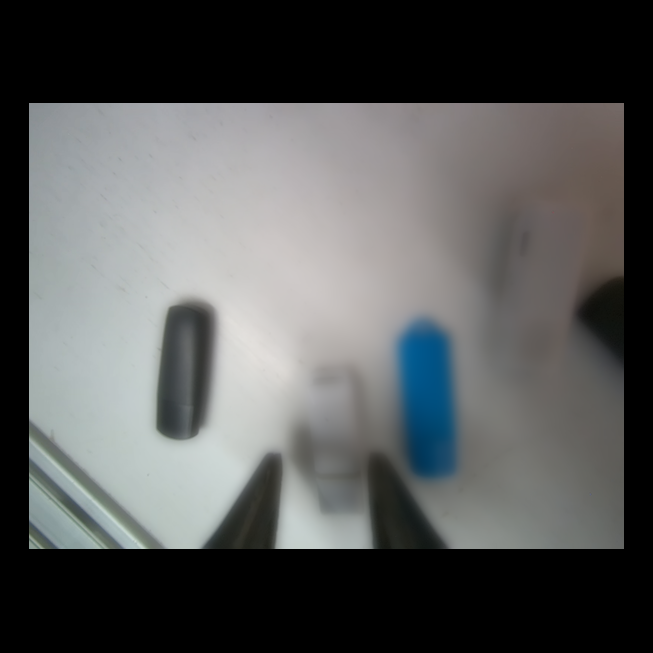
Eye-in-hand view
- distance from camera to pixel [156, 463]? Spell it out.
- eleven centimetres
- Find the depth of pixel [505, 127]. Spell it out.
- eight centimetres
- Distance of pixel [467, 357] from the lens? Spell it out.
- ten centimetres
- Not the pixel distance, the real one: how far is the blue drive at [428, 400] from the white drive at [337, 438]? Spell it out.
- four centimetres
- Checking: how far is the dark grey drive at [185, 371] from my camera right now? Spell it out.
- ten centimetres
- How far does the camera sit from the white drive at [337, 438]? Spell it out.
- ten centimetres
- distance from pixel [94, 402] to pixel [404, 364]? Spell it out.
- fourteen centimetres
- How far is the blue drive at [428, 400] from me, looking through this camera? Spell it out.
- nine centimetres
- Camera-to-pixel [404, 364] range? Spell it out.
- nine centimetres
